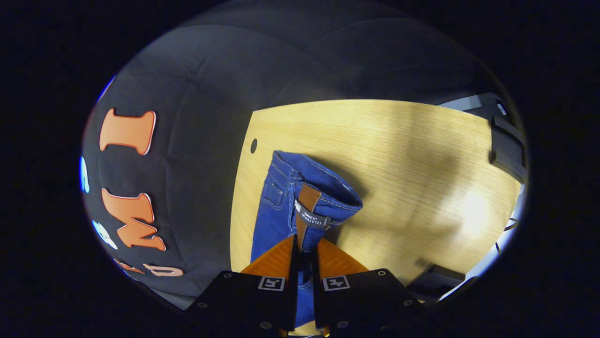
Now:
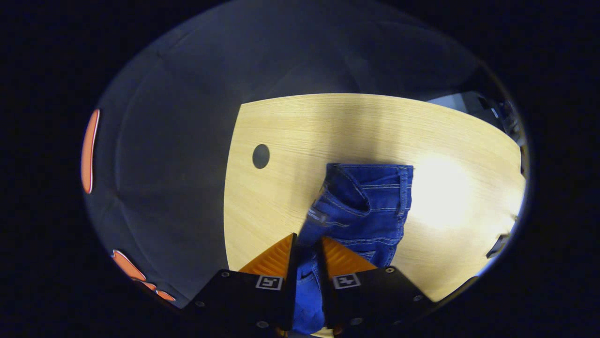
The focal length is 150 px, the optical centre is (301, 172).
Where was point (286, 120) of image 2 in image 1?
[267, 124]
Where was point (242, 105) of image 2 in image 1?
[253, 112]
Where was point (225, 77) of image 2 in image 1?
[239, 93]
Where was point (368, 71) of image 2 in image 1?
[365, 76]
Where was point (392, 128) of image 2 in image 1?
[305, 125]
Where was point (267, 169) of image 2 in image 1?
[255, 155]
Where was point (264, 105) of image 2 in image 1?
[262, 113]
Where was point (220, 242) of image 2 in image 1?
[227, 207]
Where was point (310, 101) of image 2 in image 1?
[278, 111]
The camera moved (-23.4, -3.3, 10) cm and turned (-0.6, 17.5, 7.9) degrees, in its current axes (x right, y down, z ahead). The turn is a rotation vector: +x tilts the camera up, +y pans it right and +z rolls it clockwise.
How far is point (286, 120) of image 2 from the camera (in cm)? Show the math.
Same point in image 1: (267, 124)
Lens distortion: too large to triangulate
Depth: about 29.8 cm
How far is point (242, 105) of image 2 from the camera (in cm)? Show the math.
Same point in image 1: (253, 112)
Lens distortion: too large to triangulate
Depth: about 39.4 cm
